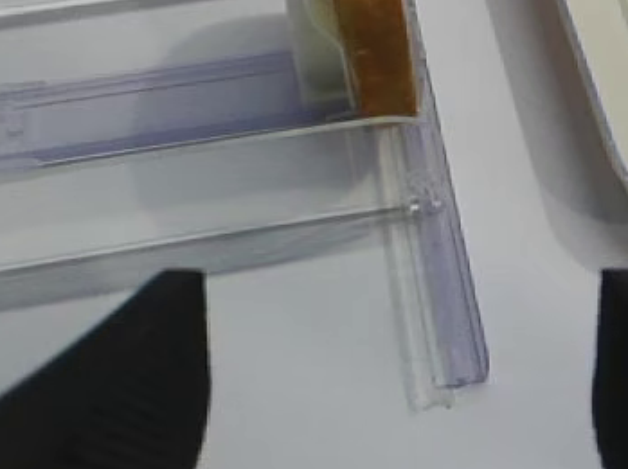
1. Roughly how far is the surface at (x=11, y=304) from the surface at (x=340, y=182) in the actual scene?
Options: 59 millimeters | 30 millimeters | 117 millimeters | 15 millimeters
117 millimeters
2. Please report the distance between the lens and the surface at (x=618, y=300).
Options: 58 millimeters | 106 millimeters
106 millimeters
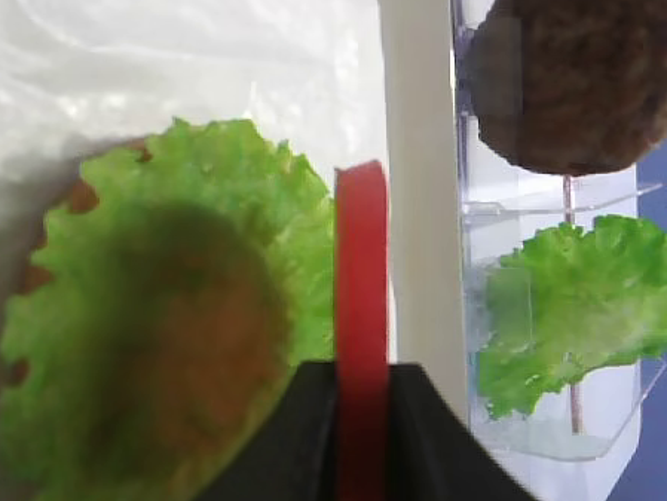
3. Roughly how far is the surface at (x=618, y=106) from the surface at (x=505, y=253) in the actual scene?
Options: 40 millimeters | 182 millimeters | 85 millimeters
85 millimeters
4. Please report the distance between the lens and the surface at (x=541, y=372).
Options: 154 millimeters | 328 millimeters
328 millimeters
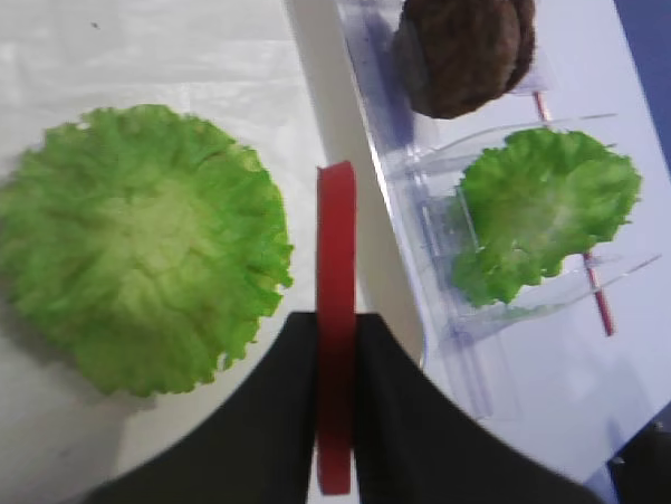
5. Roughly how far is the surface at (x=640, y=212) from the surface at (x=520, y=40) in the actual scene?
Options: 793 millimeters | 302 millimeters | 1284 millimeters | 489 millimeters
302 millimeters
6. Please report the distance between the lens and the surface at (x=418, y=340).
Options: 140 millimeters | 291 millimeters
291 millimeters
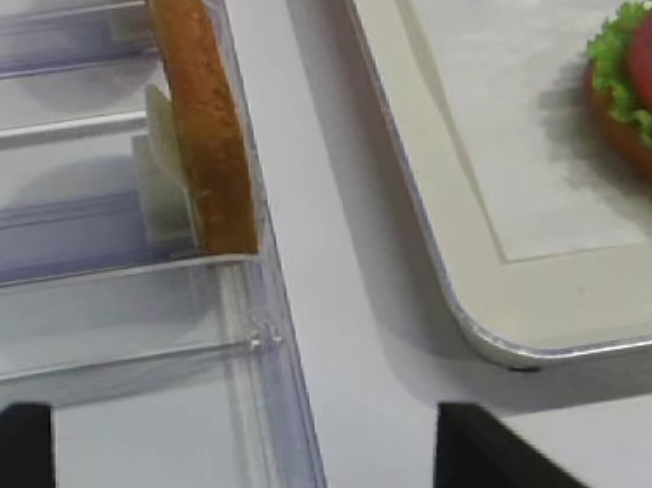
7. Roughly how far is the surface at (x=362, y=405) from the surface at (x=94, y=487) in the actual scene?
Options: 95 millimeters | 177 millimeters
95 millimeters
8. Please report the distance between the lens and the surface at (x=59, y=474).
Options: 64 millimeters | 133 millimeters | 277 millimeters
277 millimeters
